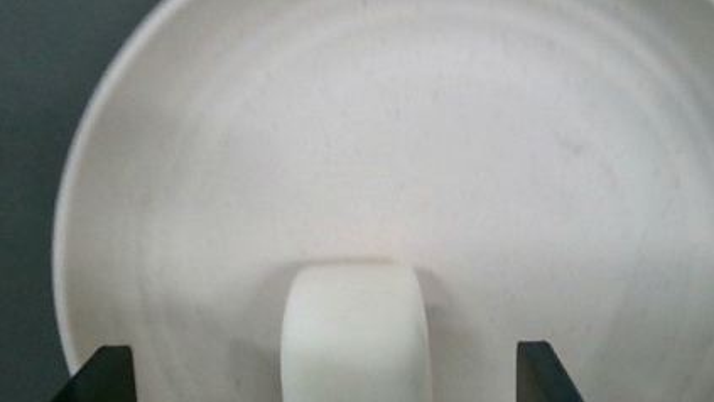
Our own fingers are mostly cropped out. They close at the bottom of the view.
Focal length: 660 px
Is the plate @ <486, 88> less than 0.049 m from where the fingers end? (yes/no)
No.
